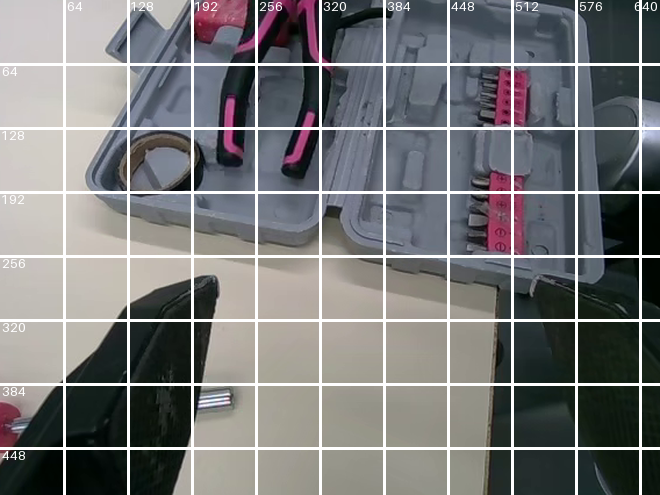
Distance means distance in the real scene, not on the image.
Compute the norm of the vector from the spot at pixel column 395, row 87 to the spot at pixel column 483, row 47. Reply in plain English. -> The spot at pixel column 483, row 47 lies at a distance from the spot at pixel column 395, row 87 of about 2.6 in.
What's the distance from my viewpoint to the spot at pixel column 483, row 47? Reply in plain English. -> The camera sees the spot at pixel column 483, row 47 at a depth of 10.6 in.
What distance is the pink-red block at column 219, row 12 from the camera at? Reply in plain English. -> The pink-red block at column 219, row 12 appears at a camera distance of 11.1 in.
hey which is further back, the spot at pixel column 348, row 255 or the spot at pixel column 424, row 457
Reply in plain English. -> Of the two, the spot at pixel column 348, row 255 and the spot at pixel column 424, row 457, the farther is the spot at pixel column 348, row 255.
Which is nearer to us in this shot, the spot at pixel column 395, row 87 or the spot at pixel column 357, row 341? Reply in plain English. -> Between the spot at pixel column 395, row 87 and the spot at pixel column 357, row 341, the lens is nearest to the spot at pixel column 357, row 341.
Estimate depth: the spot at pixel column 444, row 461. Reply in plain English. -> Looking through the camera, the spot at pixel column 444, row 461 is about 7.2 in away.
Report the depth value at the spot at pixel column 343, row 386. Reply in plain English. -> The spot at pixel column 343, row 386 is at a depth of 7.7 in.
